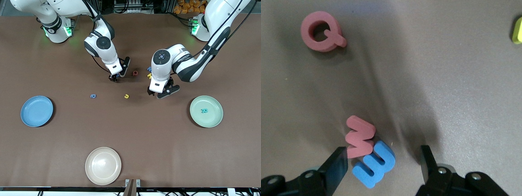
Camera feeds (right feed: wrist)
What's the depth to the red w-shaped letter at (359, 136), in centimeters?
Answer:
14.8
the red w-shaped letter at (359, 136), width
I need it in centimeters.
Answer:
2.3
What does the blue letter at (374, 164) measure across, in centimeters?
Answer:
2.2
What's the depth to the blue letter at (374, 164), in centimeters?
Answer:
14.8
